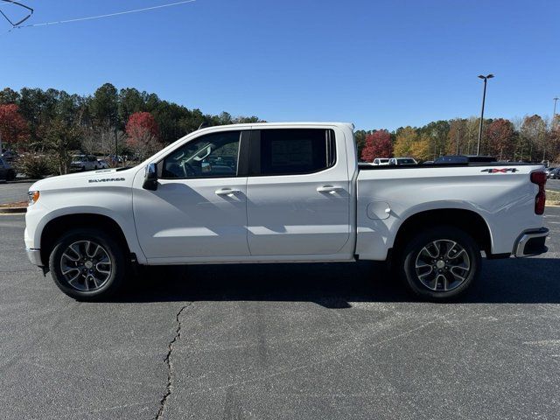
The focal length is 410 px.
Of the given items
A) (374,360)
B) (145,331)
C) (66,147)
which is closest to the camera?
(374,360)

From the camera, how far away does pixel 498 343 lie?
3750 millimetres

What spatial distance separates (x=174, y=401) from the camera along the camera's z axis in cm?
291

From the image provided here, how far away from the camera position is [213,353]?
360 centimetres

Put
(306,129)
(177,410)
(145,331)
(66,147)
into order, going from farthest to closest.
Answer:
(66,147), (306,129), (145,331), (177,410)

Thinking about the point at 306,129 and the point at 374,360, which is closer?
the point at 374,360

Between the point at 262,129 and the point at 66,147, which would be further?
the point at 66,147

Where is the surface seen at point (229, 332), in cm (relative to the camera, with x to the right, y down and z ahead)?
(-49, 119, 402)

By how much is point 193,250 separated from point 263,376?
1.92 m

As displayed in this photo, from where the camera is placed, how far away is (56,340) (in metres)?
3.90

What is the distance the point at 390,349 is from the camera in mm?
3652

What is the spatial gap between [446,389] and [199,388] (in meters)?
1.82

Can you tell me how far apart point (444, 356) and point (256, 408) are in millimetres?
1718

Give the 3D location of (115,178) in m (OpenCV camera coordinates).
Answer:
(-1.86, -0.36, 4.66)

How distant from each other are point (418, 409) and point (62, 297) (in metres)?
4.31

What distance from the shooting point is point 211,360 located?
11.4 ft

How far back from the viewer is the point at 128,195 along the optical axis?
465 centimetres

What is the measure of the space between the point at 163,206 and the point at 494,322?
3.73 meters

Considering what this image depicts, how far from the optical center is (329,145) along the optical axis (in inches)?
187

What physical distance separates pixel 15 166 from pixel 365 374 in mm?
37435

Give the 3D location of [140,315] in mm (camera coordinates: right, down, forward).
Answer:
(-1523, 1151, 4492)

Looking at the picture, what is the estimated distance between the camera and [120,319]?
438 centimetres

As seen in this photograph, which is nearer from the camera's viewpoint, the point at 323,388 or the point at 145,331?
the point at 323,388
